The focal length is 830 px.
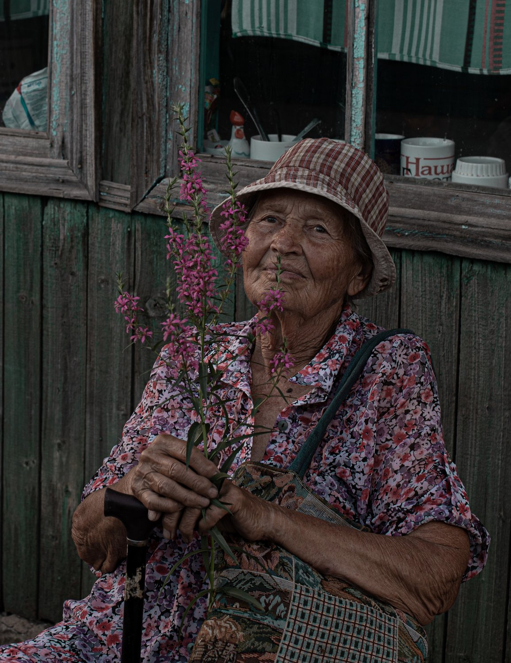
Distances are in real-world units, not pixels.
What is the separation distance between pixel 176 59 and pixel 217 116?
0.25 meters

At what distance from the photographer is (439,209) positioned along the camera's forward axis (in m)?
2.56

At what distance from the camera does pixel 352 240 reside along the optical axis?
223 cm

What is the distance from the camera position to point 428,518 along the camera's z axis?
1.95 metres

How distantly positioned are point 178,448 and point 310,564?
39cm

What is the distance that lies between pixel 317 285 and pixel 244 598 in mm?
842

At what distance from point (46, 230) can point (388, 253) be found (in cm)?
166

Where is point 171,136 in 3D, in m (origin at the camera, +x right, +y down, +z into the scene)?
(-0.31, -0.72, 3.04)

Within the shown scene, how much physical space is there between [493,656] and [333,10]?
2179 millimetres

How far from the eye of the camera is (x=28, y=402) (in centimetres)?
350

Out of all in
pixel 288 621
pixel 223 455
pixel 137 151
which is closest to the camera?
pixel 288 621

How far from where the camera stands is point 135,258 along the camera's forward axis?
316 cm

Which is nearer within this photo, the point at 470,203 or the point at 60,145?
the point at 470,203

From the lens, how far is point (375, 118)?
2.72 meters

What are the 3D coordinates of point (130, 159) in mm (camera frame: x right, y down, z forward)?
(-468, -644, 3100)

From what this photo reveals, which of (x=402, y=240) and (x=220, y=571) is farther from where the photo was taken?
(x=402, y=240)

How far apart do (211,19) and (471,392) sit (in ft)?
5.24

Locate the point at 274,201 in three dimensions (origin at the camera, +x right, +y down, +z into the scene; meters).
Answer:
(0.05, -0.35, 2.23)

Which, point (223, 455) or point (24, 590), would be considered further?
point (24, 590)

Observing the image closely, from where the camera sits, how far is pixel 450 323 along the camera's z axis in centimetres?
264

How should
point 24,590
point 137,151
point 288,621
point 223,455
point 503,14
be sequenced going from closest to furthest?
1. point 288,621
2. point 223,455
3. point 503,14
4. point 137,151
5. point 24,590

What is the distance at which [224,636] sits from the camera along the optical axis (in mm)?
1721

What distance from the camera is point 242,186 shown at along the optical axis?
9.38 ft
